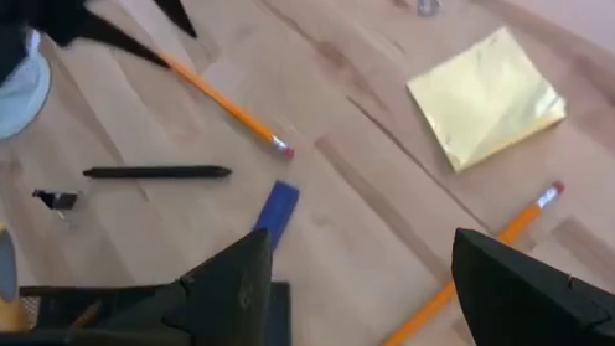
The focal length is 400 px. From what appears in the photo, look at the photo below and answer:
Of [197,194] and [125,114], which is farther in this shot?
[125,114]

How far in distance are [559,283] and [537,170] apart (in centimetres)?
20.6

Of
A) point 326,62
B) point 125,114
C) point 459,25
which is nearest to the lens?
point 459,25

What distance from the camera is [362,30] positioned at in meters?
0.32

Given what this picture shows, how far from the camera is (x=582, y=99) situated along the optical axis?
0.25m

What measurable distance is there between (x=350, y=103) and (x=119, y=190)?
0.21 meters

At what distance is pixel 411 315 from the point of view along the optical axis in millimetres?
250

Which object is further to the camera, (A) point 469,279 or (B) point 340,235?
(B) point 340,235

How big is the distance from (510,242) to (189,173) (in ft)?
0.79

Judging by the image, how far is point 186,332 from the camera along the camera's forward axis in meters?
0.06

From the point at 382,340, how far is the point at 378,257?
0.05 metres

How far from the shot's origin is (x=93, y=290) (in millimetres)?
323

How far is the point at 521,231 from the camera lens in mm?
242

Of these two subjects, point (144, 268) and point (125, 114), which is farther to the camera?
point (125, 114)

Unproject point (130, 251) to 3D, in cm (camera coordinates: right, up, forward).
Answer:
(-14.2, -6.3, 33.4)

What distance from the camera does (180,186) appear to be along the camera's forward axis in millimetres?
336

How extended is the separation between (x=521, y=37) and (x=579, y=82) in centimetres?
5.0

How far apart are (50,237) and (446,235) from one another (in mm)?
335

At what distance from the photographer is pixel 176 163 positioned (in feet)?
1.13

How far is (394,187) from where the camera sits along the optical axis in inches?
10.91

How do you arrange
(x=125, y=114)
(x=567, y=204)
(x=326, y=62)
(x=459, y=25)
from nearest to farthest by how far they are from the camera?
(x=567, y=204) → (x=459, y=25) → (x=326, y=62) → (x=125, y=114)

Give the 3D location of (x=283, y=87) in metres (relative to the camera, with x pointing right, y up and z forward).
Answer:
(-0.019, 0.069, 0.331)

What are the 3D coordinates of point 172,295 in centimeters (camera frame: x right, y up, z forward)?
(-2.3, -2.1, 6.9)
